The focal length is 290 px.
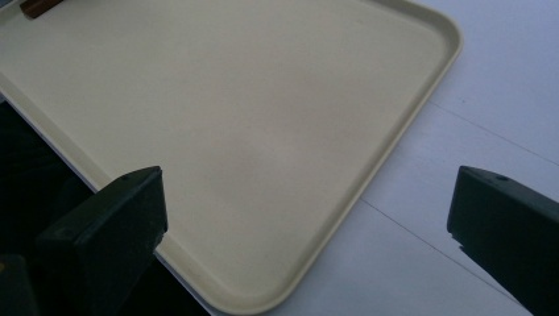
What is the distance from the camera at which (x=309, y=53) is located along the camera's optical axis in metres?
0.248

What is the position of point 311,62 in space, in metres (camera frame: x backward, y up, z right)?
(-0.243, 0.082, 0.029)

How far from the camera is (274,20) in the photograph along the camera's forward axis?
0.877 feet

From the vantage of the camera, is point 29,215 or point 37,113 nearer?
point 29,215

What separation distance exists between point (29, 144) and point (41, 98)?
4.6cm

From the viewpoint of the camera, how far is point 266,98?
0.232 meters

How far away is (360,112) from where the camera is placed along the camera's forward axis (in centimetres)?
22.0

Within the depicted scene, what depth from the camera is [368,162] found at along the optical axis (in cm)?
20.3

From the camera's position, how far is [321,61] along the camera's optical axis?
243mm

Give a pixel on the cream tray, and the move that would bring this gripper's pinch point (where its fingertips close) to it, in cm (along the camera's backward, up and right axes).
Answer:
[350,113], offset (-10.8, 4.3, 4.6)

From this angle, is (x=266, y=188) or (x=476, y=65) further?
(x=476, y=65)

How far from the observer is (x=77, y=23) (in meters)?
0.285

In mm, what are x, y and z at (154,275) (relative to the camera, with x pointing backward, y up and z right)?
(-179, -74, -77)

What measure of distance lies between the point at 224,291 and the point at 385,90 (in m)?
0.187

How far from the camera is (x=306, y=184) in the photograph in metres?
0.200

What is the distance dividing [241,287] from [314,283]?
4.5 cm

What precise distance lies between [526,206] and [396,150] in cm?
13.9
